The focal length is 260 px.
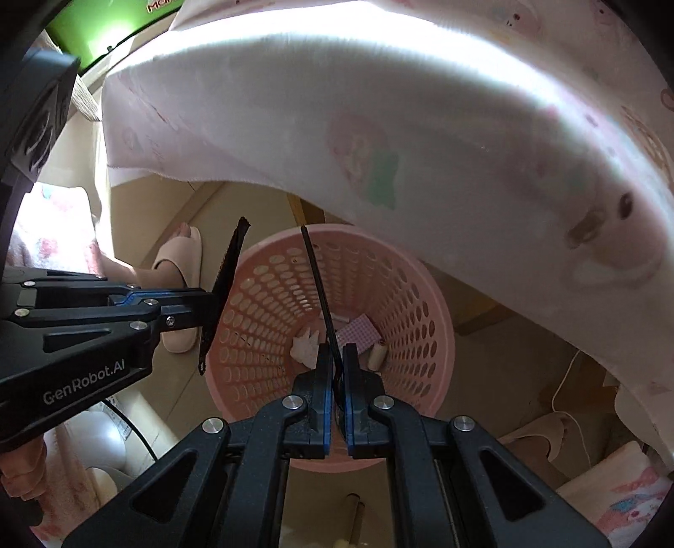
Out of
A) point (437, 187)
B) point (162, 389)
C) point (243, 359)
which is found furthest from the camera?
point (162, 389)

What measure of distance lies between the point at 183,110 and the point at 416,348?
31.1 cm

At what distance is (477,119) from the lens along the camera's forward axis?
0.042m

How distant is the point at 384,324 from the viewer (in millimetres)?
396

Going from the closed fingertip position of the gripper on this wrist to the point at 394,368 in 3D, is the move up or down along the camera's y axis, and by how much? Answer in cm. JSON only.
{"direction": "down", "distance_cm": 8.9}

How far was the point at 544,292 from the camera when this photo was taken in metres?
0.061

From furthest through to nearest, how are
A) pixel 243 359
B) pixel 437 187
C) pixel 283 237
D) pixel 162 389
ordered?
pixel 162 389 → pixel 243 359 → pixel 283 237 → pixel 437 187

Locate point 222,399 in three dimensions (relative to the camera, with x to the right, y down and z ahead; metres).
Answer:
(-0.108, 0.109, 0.212)

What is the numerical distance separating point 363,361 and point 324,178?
37.2 cm

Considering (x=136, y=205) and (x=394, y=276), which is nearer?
(x=394, y=276)

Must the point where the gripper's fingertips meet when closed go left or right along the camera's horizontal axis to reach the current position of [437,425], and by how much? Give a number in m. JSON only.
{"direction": "right", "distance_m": 0.032}

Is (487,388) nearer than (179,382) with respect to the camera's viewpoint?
Yes

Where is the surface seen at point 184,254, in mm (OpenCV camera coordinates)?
(-309, -61, 459)

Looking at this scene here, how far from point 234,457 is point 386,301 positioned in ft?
0.991

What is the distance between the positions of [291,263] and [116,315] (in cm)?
23.8

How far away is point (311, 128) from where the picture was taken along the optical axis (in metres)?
0.071

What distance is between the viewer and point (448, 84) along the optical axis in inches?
1.61

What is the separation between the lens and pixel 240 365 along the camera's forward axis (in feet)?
0.910

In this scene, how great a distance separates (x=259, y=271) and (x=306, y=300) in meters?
0.131

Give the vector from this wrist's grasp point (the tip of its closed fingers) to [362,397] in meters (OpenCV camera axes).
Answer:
(0.008, 0.002, -0.047)

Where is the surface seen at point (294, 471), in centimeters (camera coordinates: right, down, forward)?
(-7.6, 33.5, 37.2)

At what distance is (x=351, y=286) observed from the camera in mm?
365

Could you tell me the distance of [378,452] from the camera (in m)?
0.066

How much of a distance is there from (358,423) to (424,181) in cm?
7.4

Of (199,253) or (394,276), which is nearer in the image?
(394,276)

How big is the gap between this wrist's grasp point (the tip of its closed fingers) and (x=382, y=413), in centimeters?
5.8

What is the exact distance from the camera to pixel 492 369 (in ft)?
1.314
